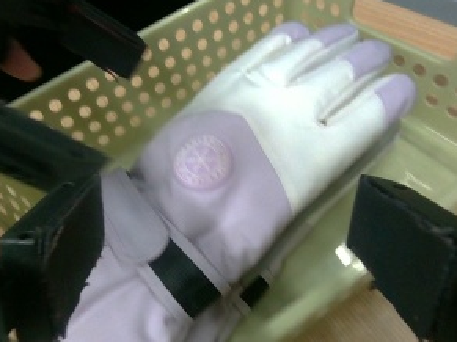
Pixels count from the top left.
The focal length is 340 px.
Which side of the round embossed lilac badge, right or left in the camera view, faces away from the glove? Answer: left
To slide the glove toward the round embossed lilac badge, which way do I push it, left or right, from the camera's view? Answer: left
